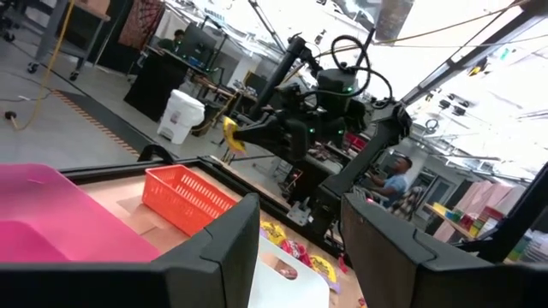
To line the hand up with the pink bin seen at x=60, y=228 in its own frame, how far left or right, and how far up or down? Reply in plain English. Go 245 mm to the left and 119 mm down.
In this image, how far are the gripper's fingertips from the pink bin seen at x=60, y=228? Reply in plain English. 314 mm from the fingertips.
